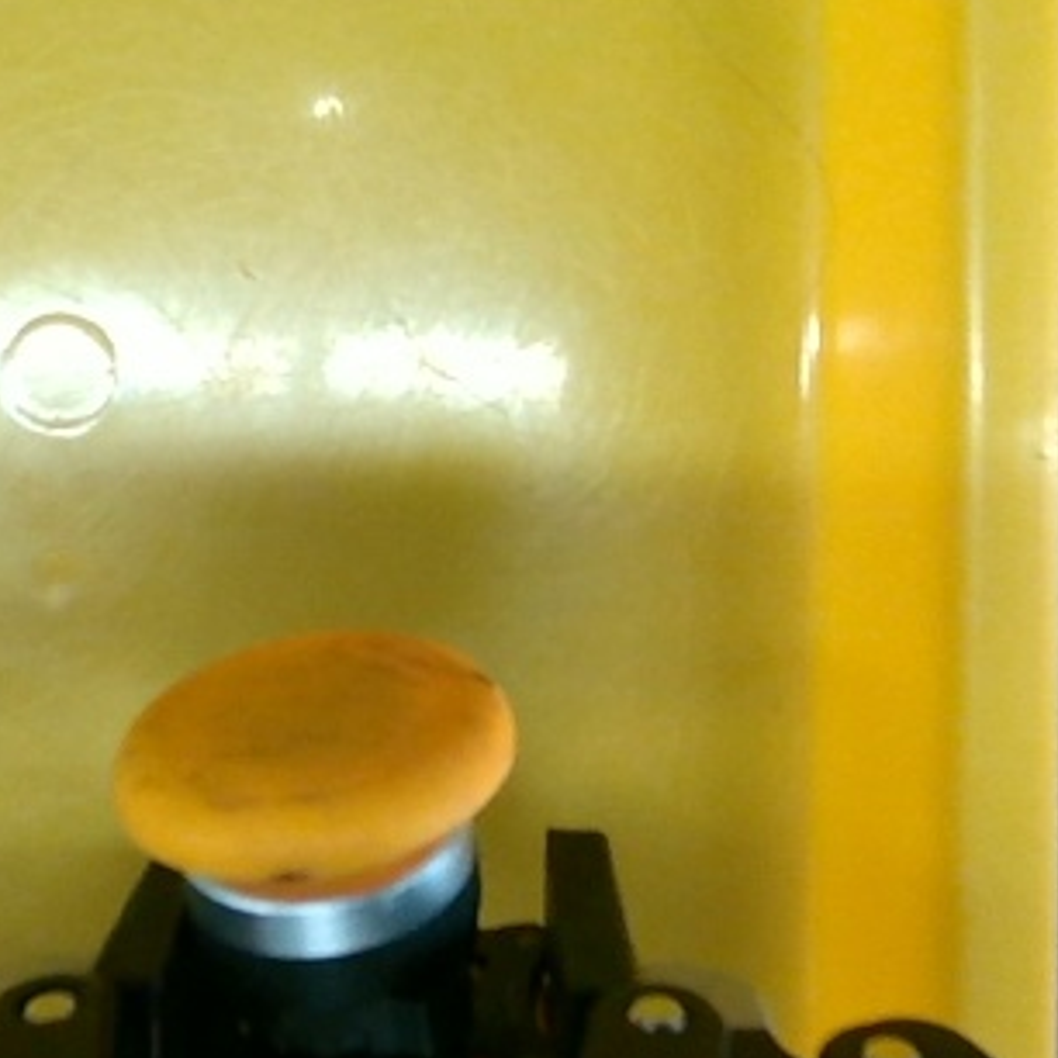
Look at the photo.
**Question:** Give the depth of the yellow-orange button seen at 302,765 relative to the camera. A rough figure will do.
**Answer:** 13 cm

**Question:** Does the yellow-orange button seen at 302,765 surpass 2 cm in width? Answer yes or no.
**Answer:** yes

**Question:** I'd like to know the distance between the yellow-orange button seen at 302,765 and the yellow tray seen at 108,140. A rough figure will do.
**Answer:** 10 cm

